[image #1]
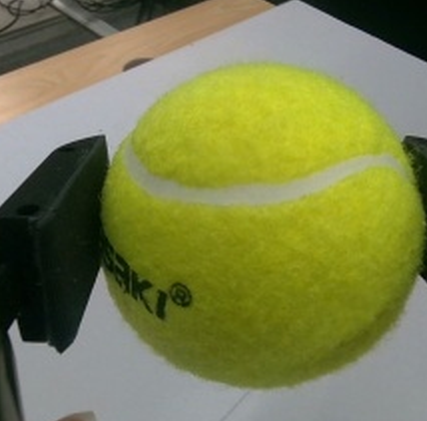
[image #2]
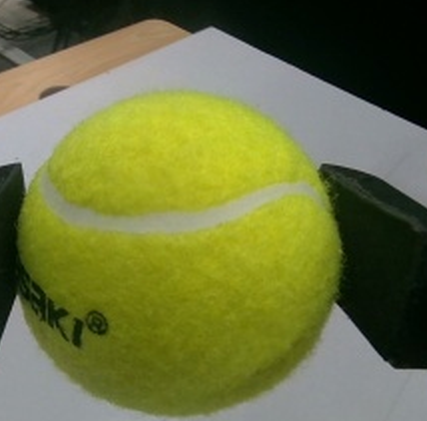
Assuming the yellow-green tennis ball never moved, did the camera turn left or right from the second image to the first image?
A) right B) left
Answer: B)
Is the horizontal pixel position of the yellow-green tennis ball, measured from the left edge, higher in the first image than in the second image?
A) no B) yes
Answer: B)
